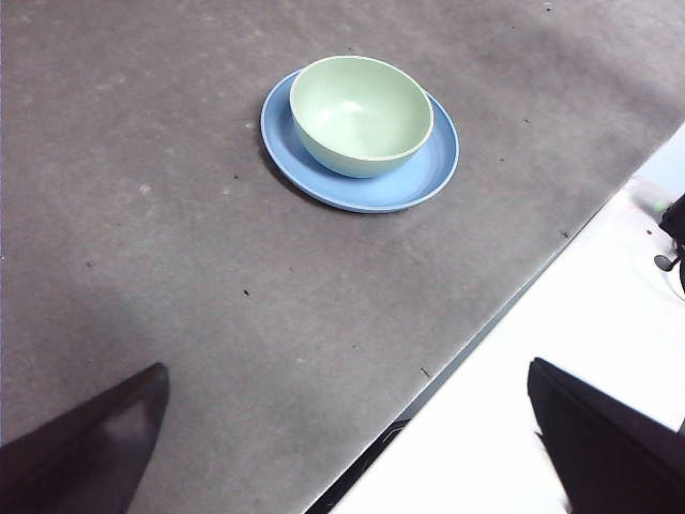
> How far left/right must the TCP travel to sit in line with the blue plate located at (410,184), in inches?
2.3 in right
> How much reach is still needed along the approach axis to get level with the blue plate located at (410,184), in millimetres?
Around 371 mm
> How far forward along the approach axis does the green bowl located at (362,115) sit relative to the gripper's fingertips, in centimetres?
Around 43.5 cm
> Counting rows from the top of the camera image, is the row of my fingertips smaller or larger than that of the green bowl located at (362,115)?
Larger
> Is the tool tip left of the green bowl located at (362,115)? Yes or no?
Yes
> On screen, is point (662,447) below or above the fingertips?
Below
